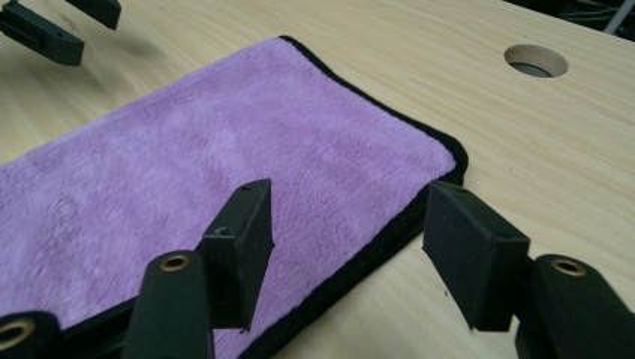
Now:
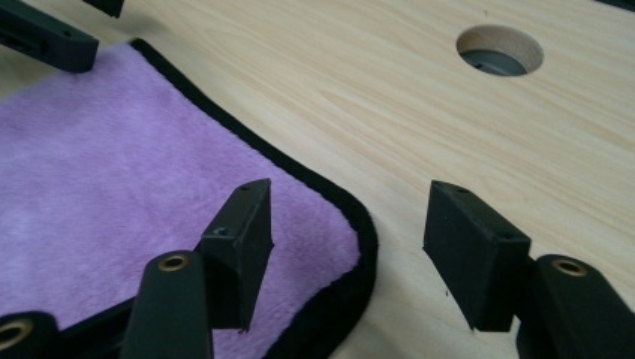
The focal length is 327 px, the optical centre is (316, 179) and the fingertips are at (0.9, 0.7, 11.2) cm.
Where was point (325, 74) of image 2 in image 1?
[411, 68]
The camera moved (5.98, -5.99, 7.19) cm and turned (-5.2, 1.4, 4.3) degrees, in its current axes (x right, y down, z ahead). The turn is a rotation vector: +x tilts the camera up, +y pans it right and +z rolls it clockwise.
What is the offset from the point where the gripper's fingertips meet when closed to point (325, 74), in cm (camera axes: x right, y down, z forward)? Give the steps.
In image 1: (411, 68)
Lens distortion: small
Corrected for the turn = (411, 68) rotated by (5.2, -1.4, -4.3) degrees = (396, 28)
Parallax in x = 396 - 325 = 71 px
Pixels from centre = 396 - 316 = 80 px
Depth = (focal length * move right - pixels from centre * move ahead) / parallax = (327 * 5.98 - 80 * 7.19) / 71 = (1955.46 - 575.2) / 71 = 1380.26 / 71 = 19.4 cm
Right of the camera = (x - centre x) * depth / focal length = (325 - 316) * 19.4 / 327 = 0.5 cm
Down from the camera = (y - centre y) * depth / focal length = (74 - 179) * 19.4 / 327 = -6.2 cm
From the fingertips = (right, down, depth) - fingertips = (0.5, -6.2, 19.4) - (0.9, 0.7, 11.2) = (-0.4, -6.9, 8.2) cm
Between the fingers? no
